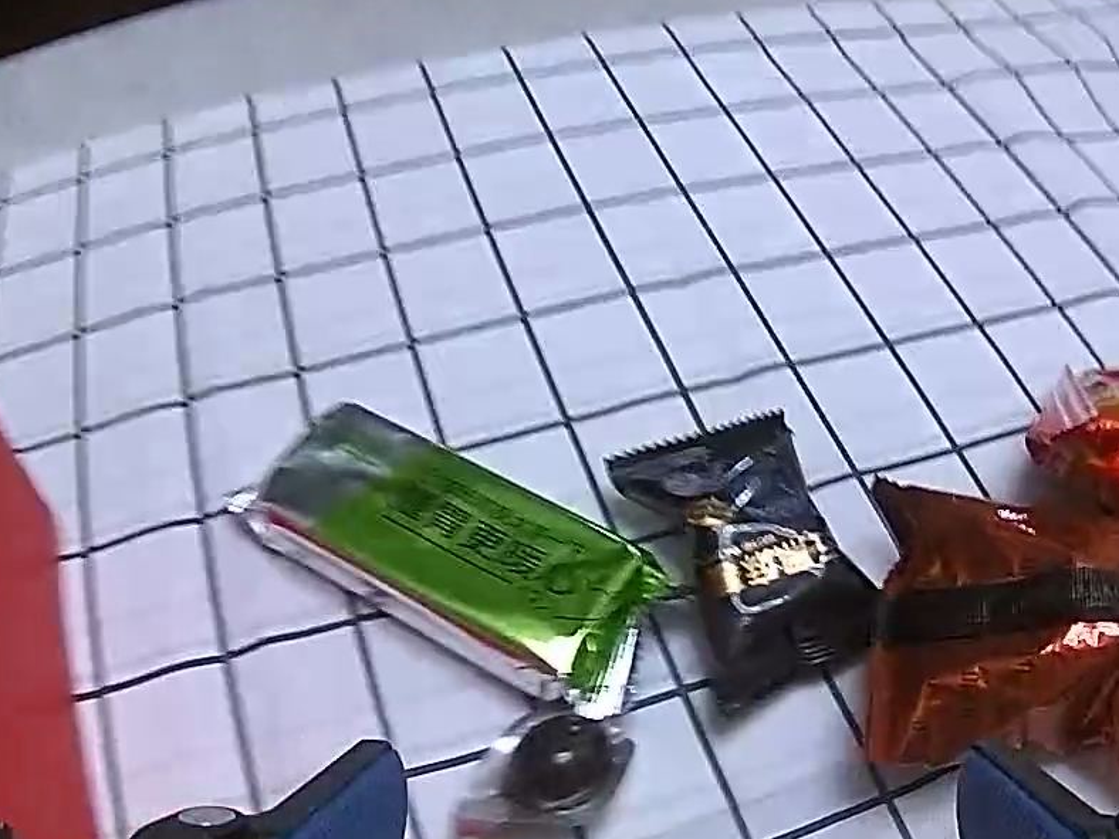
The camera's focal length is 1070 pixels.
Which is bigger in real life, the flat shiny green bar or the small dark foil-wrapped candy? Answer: The flat shiny green bar.
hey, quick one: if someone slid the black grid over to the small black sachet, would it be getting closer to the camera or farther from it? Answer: Closer.
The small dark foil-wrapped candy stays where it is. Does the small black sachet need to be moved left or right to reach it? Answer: Left.
